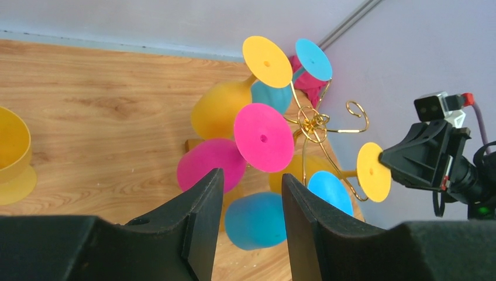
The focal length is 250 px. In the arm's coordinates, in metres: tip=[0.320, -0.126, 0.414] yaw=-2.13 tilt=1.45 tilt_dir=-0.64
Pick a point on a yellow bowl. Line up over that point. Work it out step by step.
Yellow bowl: pixel (17, 174)
Spot straight below the gripper: (129, 254)
Error right in the image ≈ -0.165 m
Error up in the image ≈ 0.061 m
Image right, in the arm's axes = (cos(yaw), sin(yaw)) = (cos(-2.13), sin(-2.13)) = (-0.531, -0.848)
Image up, in the arm's axes = (-sin(yaw), cos(yaw)) = (0.848, -0.531)
Move = error right * image right + error up * image up = -0.165 * (-0.531, -0.848) + 0.061 * (0.848, -0.531) = (0.139, 0.108) m
New position = tip + move = (0.320, -0.126) + (0.139, 0.108) = (0.459, -0.018) m
Distance to move = sqrt(0.139^2 + 0.108^2) = 0.176 m
Lined up before the move (within 0.02 m)? 0.176 >= 0.02, so no
